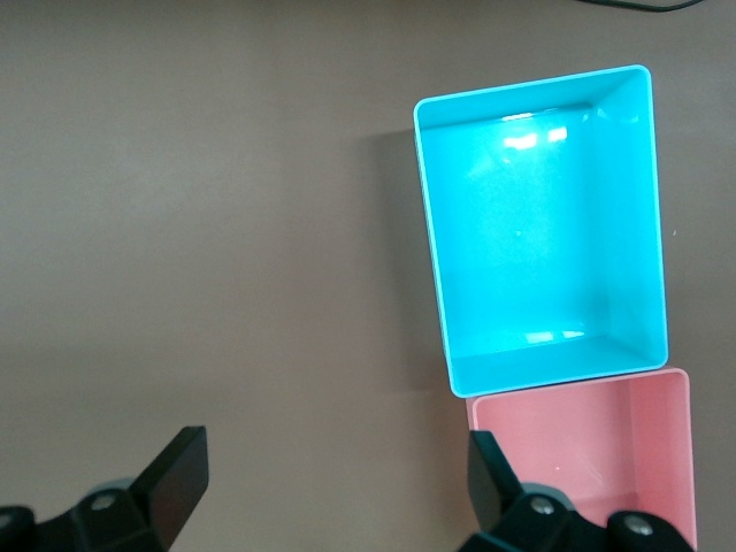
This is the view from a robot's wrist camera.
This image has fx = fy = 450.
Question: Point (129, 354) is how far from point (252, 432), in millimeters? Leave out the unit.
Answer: 196

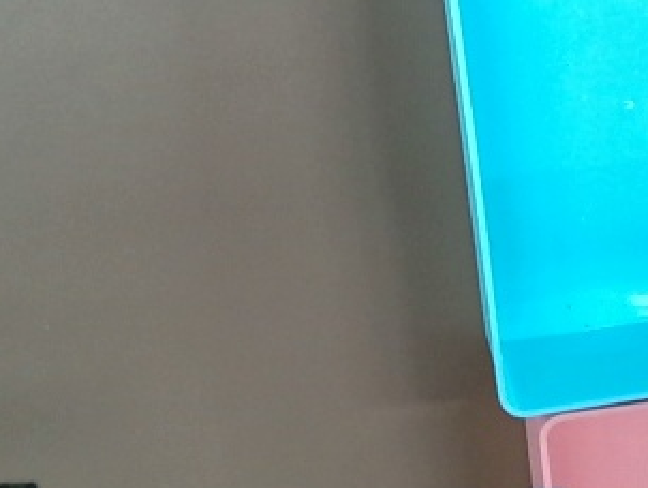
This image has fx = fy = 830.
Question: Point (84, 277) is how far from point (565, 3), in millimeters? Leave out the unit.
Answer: 373

